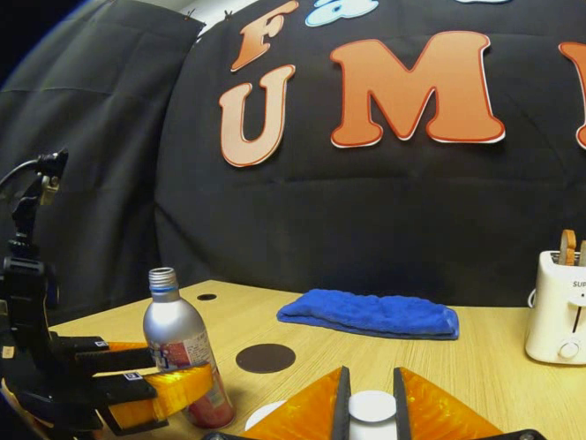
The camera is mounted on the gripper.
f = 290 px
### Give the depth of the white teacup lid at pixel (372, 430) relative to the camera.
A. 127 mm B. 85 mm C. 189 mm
B

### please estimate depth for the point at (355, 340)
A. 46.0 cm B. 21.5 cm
A

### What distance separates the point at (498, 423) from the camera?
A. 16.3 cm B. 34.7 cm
A

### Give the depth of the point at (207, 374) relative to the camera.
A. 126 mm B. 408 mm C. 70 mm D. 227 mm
D

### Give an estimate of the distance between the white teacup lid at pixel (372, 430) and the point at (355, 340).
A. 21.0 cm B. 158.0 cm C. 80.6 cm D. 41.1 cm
D

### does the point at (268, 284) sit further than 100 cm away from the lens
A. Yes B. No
B

